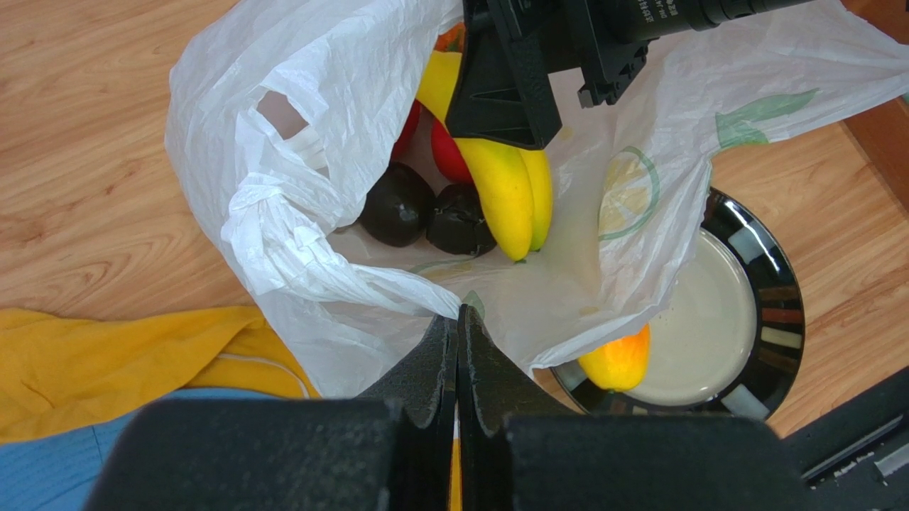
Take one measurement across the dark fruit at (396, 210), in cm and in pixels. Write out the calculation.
True span ≈ 6.0 cm
Opposite edges: (376, 239), (422, 177)
Apparent span = √((422 - 376)² + (239 - 177)²) = 77 px
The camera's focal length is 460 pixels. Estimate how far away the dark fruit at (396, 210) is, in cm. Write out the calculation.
Distance from the camera = focal length · true span / apparent span = 460 · 6.0 / 77 = 35.8 cm
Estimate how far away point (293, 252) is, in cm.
13.8
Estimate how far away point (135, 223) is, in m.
0.391
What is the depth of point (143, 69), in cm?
42.6
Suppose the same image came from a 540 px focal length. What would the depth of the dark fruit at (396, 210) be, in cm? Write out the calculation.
Distance from the camera = focal length · true span / apparent span = 540 · 6.0 / 77 = 42.1 cm
